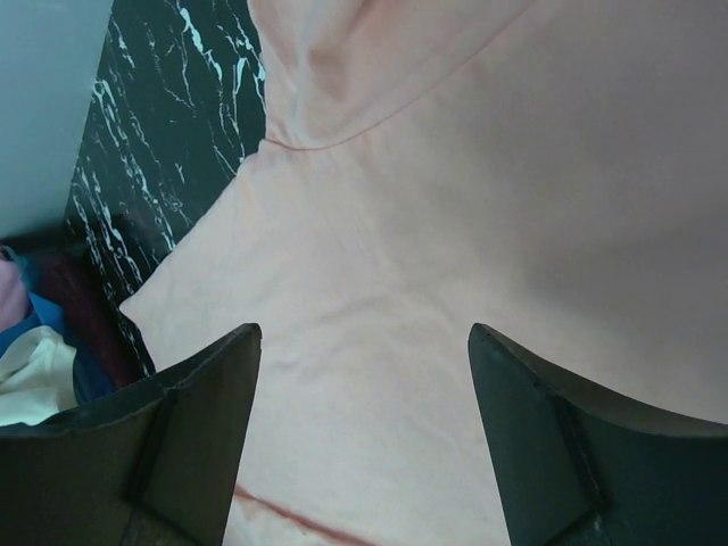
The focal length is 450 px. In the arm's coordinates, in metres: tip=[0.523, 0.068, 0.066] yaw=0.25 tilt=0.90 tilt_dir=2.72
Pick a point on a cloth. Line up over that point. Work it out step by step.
Cloth: at (502, 164)
Going straight down, the gripper lands at: (452, 293)
Error right in the image: about 0.018 m
Error up in the image: about 0.053 m
Image right, in the arm's axes = (cos(yaw), sin(yaw)) = (cos(0.25), sin(0.25)) = (0.969, 0.247)
Image up, in the arm's axes = (-sin(yaw), cos(yaw)) = (-0.247, 0.969)
Move = error right * image right + error up * image up = 0.018 * (0.969, 0.247) + 0.053 * (-0.247, 0.969) = (0.004, 0.056) m
New position = tip + move = (0.523, 0.068) + (0.004, 0.056) = (0.527, 0.124) m
Distance to move = sqrt(0.004^2 + 0.056^2) = 0.056 m
Lined up before the move (within 0.02 m)? 0.056 >= 0.02, so no
